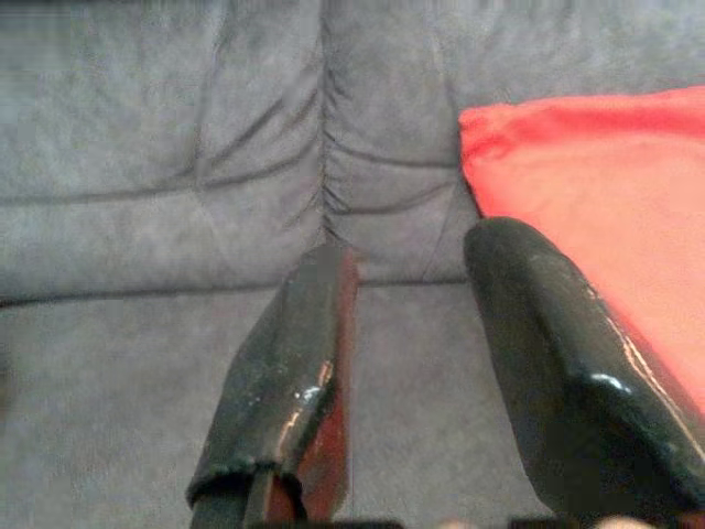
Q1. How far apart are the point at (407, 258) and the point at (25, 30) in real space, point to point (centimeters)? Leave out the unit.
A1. 44.0

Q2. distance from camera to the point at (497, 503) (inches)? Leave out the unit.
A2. 12.8

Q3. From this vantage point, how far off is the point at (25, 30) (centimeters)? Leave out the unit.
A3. 42.6

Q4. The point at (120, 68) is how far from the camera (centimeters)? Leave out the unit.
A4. 43.5

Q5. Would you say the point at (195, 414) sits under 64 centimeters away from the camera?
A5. yep

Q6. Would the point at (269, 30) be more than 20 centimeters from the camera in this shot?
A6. yep

